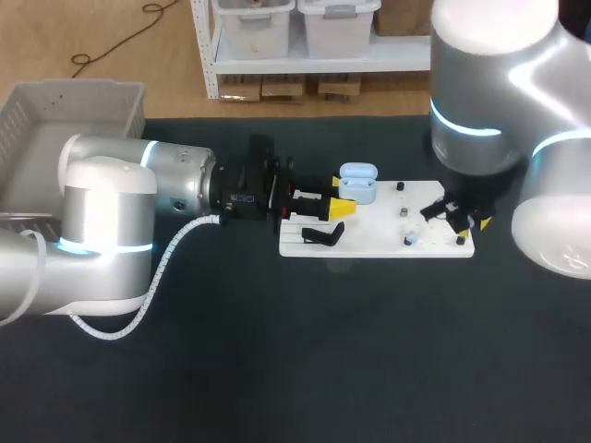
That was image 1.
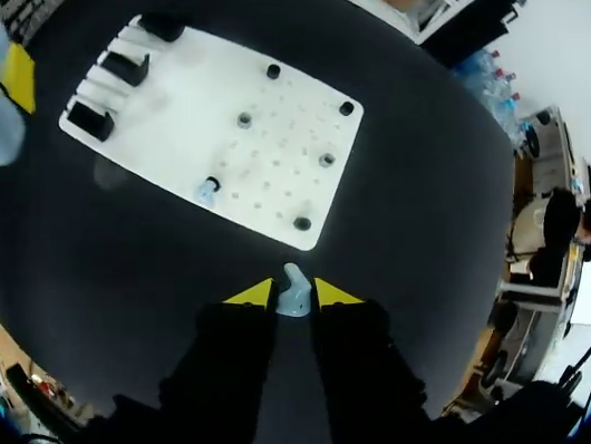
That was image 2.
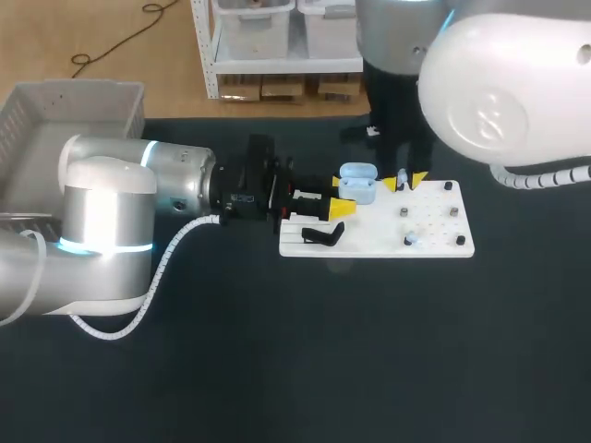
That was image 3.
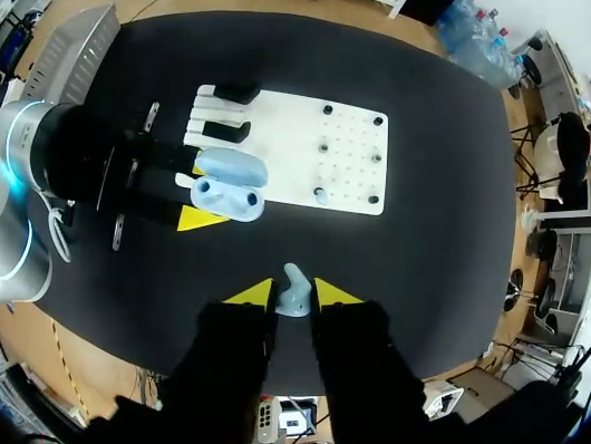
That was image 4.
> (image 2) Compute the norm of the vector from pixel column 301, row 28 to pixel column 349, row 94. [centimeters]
10.3 cm
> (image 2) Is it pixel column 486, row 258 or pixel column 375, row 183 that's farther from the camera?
Pixel column 486, row 258
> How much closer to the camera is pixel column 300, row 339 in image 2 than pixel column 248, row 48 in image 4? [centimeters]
9.4 cm
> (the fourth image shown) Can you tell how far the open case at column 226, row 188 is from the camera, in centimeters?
14.8 cm
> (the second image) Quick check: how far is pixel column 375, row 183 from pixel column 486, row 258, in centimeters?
25.8 cm
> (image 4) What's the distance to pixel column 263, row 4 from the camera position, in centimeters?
102.1 cm
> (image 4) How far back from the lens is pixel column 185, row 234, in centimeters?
30.4 cm
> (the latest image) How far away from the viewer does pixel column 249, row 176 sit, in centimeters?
14.3 cm
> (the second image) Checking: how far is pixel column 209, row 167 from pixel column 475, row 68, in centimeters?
180.3 cm
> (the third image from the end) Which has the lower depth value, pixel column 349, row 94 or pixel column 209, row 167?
Pixel column 209, row 167
